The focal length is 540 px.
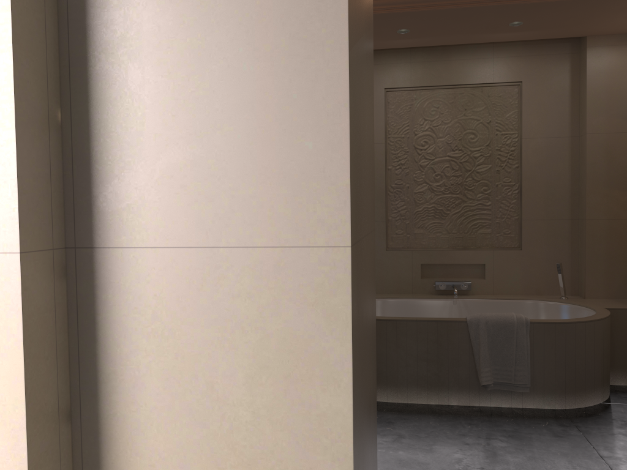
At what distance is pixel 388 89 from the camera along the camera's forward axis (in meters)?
4.43

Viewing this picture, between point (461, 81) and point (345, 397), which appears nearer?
point (345, 397)

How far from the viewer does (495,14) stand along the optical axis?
3561 mm

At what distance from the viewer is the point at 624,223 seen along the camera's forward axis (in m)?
4.03

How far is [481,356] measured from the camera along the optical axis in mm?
3257

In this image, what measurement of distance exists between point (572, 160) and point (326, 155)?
156 inches

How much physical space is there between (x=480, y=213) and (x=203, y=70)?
12.5ft

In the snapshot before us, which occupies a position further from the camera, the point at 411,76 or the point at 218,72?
the point at 411,76

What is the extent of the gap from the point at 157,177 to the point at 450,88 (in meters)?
3.89

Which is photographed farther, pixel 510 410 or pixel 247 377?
pixel 510 410

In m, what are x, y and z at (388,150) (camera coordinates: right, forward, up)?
(0.62, 4.46, 0.70)

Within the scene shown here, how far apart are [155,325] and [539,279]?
157 inches

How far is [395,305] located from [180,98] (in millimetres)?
3632

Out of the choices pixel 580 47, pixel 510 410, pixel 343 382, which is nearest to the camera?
pixel 343 382

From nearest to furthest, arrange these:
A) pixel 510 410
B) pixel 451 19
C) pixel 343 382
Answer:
1. pixel 343 382
2. pixel 510 410
3. pixel 451 19

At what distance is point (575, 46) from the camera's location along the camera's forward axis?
4.18 m

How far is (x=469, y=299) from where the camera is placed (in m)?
4.23

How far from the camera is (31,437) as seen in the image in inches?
32.3

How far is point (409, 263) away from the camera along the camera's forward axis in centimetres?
445

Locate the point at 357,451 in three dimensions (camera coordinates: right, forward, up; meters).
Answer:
(0.08, 0.93, -0.37)

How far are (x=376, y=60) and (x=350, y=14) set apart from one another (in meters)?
3.75

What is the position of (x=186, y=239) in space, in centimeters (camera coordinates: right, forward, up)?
(-20, 87, -1)

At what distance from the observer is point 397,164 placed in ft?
14.6
